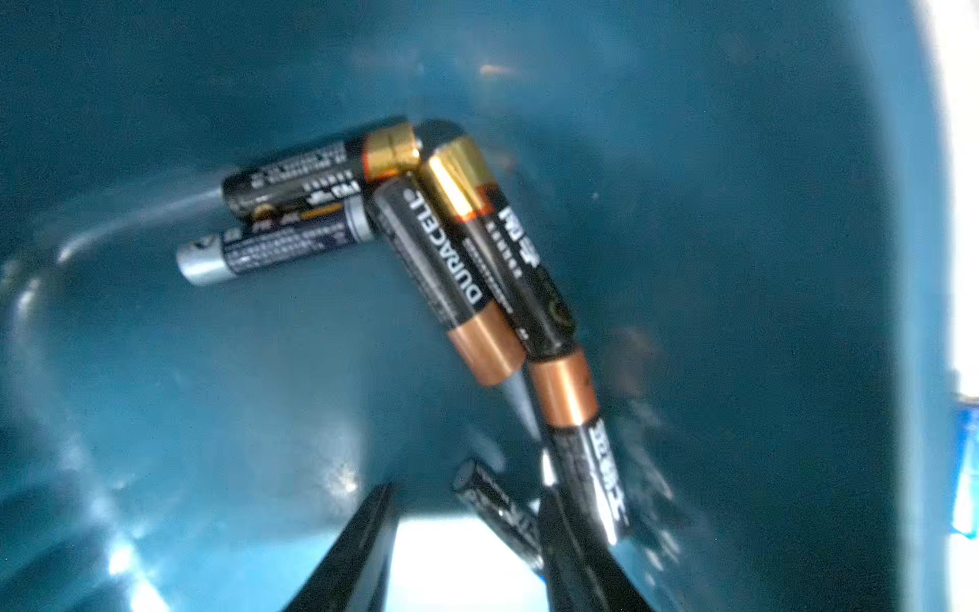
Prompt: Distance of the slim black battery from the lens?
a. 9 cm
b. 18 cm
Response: a. 9 cm

